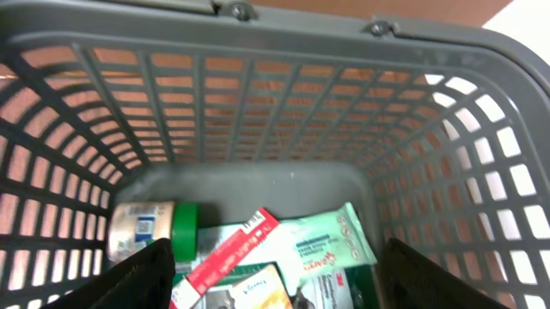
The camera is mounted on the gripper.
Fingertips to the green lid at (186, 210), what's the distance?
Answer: 228 millimetres in a straight line.
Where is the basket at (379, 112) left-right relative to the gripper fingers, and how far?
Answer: 110 millimetres to the right, approximately.
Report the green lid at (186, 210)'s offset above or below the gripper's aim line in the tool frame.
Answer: Shift 114 millimetres down.
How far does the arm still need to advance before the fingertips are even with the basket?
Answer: Looks like 217 millimetres.
